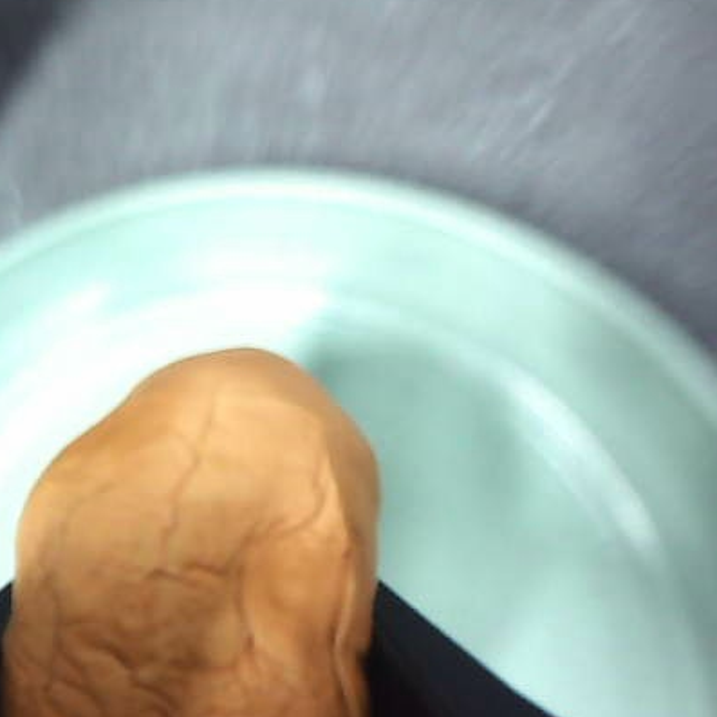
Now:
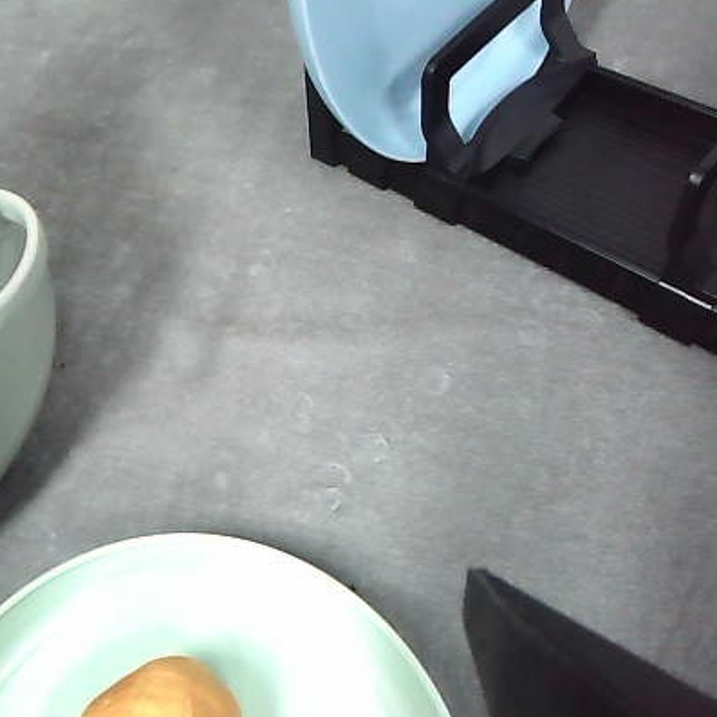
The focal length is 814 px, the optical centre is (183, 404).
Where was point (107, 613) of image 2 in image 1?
[108, 323]
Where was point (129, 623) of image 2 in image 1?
[147, 342]
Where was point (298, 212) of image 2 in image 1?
out of view
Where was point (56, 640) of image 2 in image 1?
[23, 369]
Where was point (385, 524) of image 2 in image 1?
[633, 157]
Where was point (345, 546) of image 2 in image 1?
[551, 200]
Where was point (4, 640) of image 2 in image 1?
out of view
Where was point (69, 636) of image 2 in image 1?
[44, 363]
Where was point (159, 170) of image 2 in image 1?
out of view
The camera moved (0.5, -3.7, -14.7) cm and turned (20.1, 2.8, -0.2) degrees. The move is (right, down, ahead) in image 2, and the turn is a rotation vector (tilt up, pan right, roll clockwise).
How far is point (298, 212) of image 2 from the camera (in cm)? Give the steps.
Same point in image 1: out of view, so can't triangulate
Estimated depth ≈ 43.2 cm
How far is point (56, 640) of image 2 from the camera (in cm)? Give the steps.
Same point in image 1: (23, 369)
Lens distortion: small
Corrected for the turn = (23, 369) rotated by (-20.1, -2.8, 0.2) degrees = (-28, 663)
Shift in x = -28 - 56 = -84 px
Pixels from centre = -28 - 183 = -211 px
Depth = (focal length · move right - pixels from centre · move ahead) / shift = (814 · 0.5 - (-211) · (-14.7)) / (-84) = (407 - 3101.7) / (-84) = -2694.7 / (-84) = 32.1 cm
